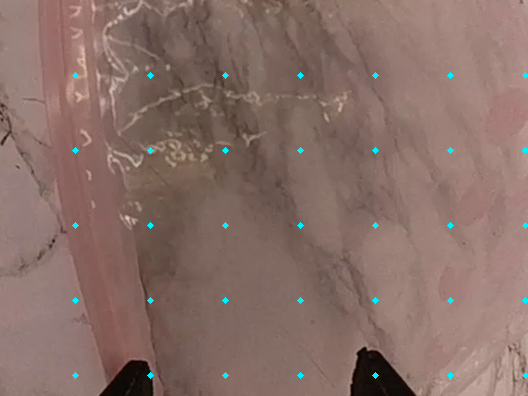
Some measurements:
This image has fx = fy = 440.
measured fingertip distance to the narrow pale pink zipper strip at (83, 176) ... 99 millimeters
